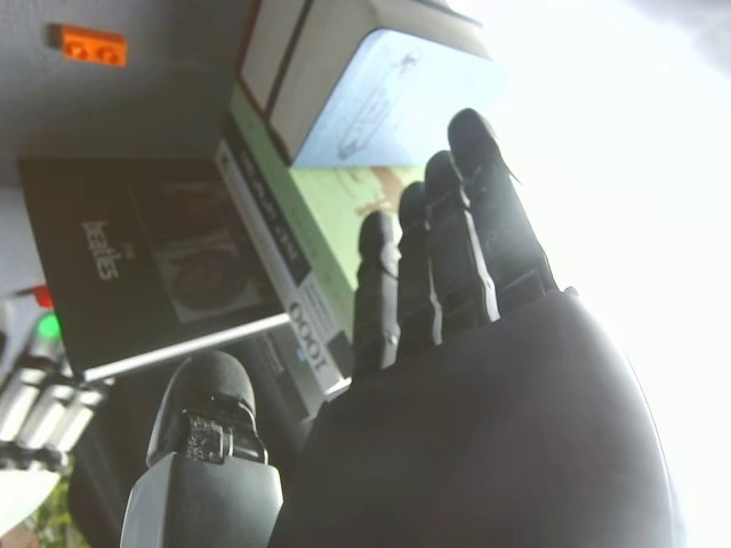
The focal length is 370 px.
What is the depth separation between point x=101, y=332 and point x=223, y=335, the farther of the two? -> 4.2 cm
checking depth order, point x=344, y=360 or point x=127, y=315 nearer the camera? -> point x=344, y=360
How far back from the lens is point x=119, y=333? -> 23.8 cm
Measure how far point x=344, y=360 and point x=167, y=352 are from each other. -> 12.7 cm
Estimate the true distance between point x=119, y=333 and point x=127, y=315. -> 1.4 cm
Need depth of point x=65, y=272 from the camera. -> 23.9 cm
